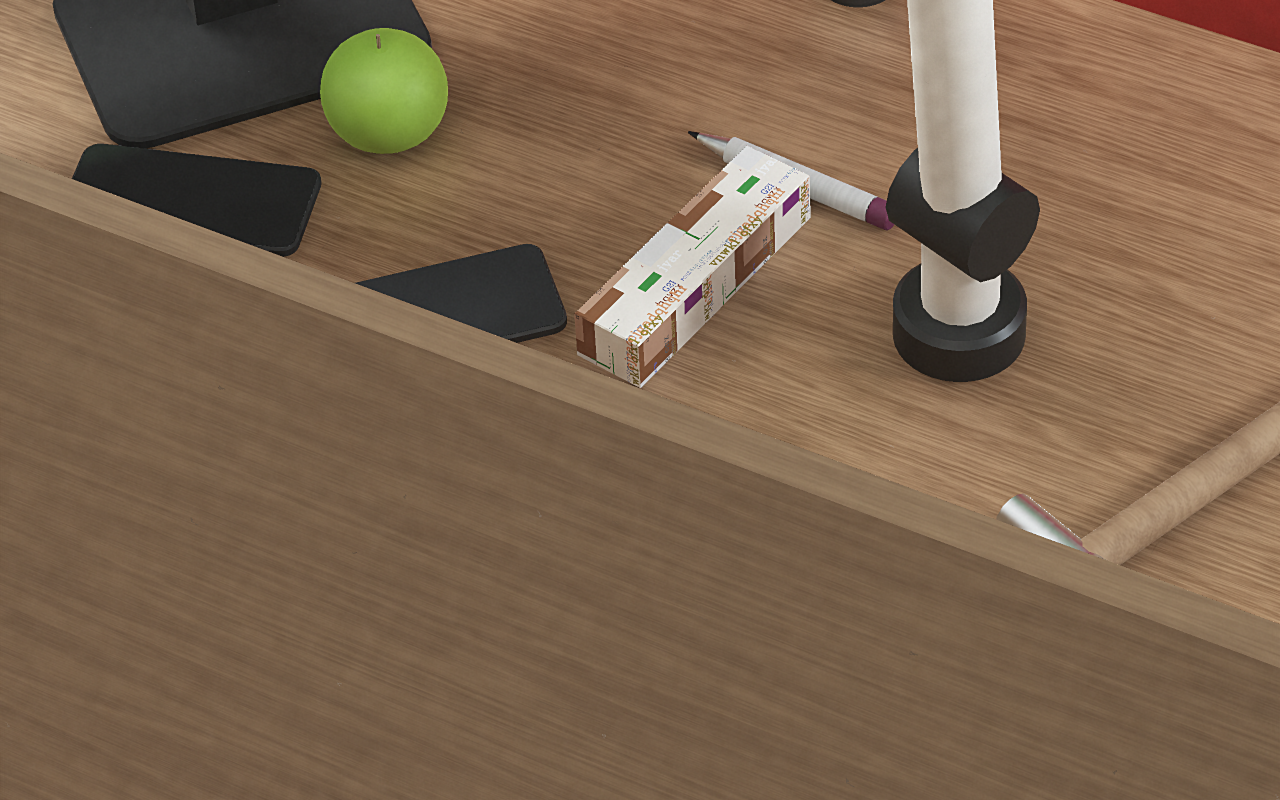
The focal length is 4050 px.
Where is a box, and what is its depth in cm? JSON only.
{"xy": [692, 266], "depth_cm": 243.6}
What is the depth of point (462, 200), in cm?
253.6
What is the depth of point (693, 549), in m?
1.673
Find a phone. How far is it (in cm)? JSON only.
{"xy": [210, 191], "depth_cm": 253.8}
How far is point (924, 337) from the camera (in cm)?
239.5
